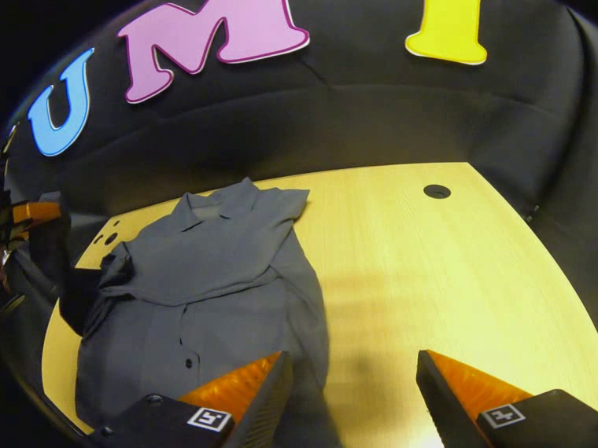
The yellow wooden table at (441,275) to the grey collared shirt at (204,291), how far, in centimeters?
around 34 cm
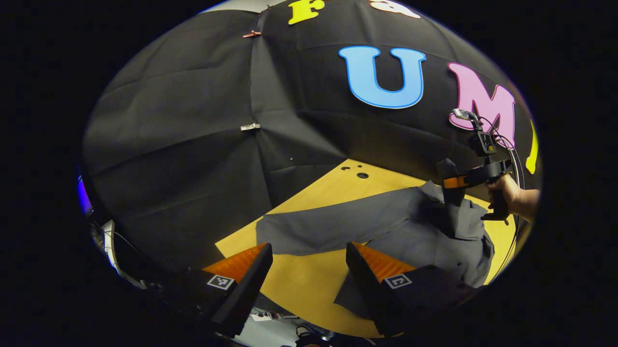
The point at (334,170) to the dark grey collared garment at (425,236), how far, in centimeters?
around 50 cm
